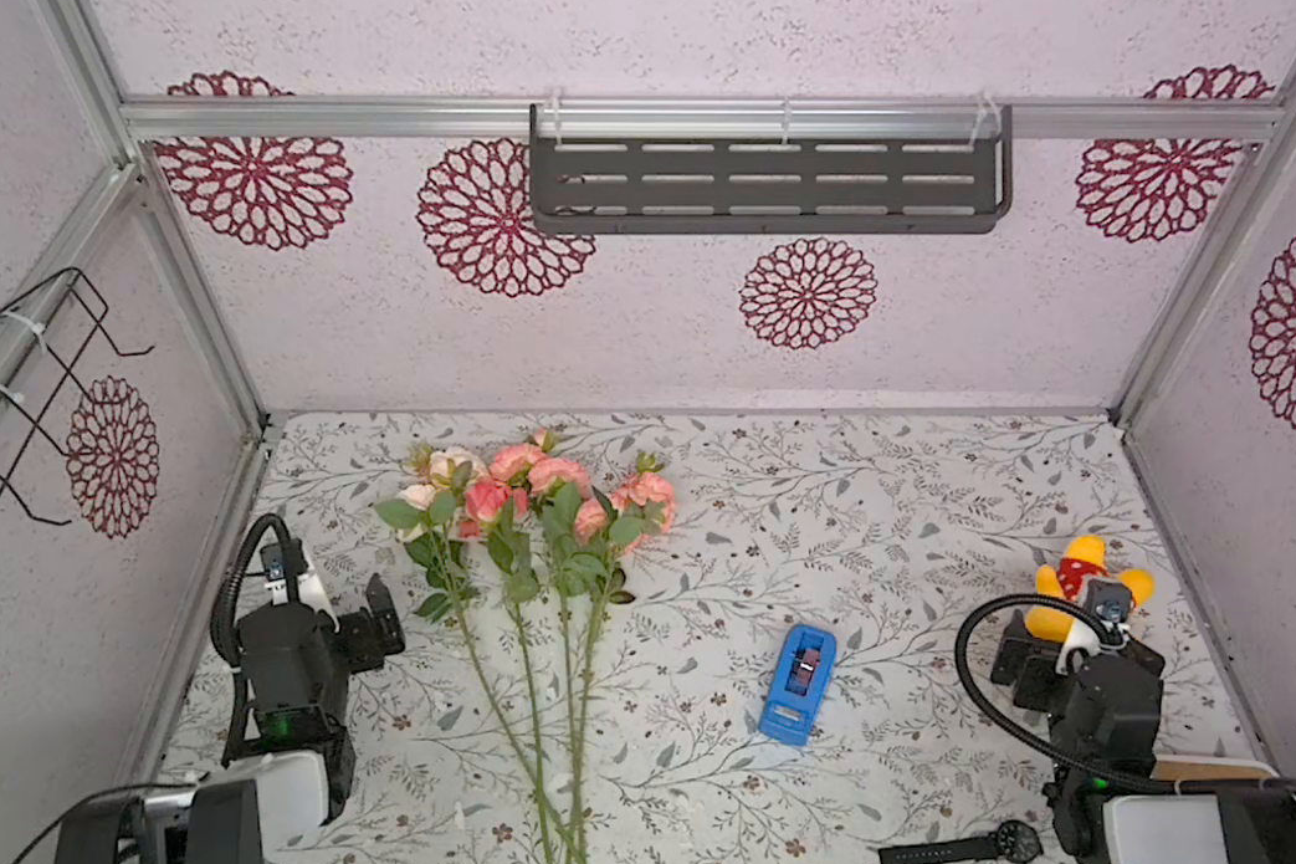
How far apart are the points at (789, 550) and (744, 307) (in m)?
0.313
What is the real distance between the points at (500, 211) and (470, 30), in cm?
20.1
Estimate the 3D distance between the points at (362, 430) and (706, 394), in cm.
46.5
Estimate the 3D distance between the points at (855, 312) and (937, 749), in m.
0.546
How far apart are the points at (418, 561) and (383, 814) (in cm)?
27.5
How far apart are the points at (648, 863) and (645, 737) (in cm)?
12.5
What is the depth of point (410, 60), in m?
0.912
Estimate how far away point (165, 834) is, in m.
0.499
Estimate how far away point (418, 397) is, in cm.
125.7
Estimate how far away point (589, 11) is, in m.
0.881
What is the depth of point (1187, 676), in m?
0.995
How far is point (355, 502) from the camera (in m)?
1.151
